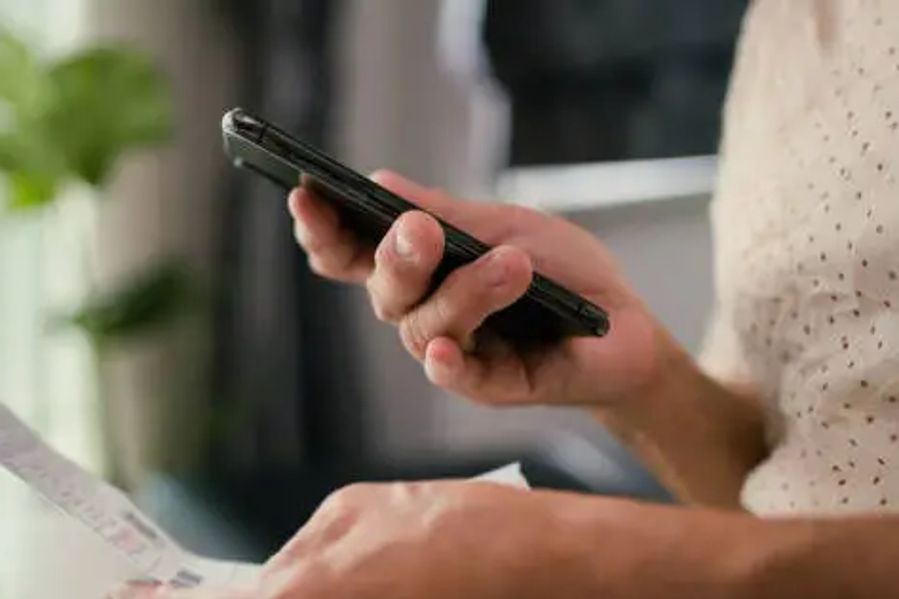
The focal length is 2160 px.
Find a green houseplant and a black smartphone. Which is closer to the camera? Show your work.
Green houseplant: at (65, 160), depth ~ 160.4 cm
Black smartphone: at (381, 215), depth ~ 73.9 cm
Depths: 73.9 < 160.4
Answer: black smartphone
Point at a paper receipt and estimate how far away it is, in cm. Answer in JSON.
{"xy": [67, 476], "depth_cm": 70.6}
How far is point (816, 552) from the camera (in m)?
0.599
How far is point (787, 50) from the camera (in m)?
0.831
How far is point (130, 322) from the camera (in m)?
1.655
